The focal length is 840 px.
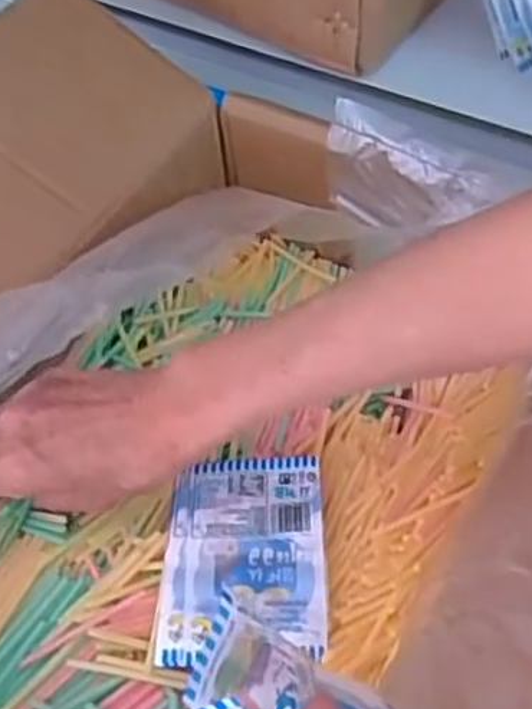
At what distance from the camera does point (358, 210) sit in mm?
553

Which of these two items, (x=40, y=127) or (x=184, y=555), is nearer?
(x=184, y=555)

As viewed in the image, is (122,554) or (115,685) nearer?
(115,685)

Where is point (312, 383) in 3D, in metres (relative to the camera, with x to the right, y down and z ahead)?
(0.021, 0.013, 0.368)

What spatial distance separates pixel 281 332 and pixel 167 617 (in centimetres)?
14.7

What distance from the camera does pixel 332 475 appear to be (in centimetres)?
46.2

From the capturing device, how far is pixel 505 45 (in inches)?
22.80

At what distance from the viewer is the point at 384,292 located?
1.154ft

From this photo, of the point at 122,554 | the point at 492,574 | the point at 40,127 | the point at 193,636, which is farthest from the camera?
the point at 40,127

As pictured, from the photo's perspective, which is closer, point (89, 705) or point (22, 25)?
point (89, 705)

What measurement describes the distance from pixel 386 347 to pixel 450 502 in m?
0.126

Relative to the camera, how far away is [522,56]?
572 mm

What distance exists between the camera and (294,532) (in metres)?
0.422

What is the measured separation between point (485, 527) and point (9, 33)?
391 mm

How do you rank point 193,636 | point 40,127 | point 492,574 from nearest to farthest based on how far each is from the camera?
1. point 492,574
2. point 193,636
3. point 40,127

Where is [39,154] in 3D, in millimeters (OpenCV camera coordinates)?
(-129, -115, 494)

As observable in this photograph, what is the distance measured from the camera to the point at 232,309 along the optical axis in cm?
58.8

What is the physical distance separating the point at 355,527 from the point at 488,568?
0.307 ft

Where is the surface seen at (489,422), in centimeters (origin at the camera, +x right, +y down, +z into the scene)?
(13.3, 4.0, 49.4)

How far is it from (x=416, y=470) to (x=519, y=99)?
27.0cm

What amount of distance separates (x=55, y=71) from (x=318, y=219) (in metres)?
0.183

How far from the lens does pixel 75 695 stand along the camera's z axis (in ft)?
1.293

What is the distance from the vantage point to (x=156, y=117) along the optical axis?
1.762 feet
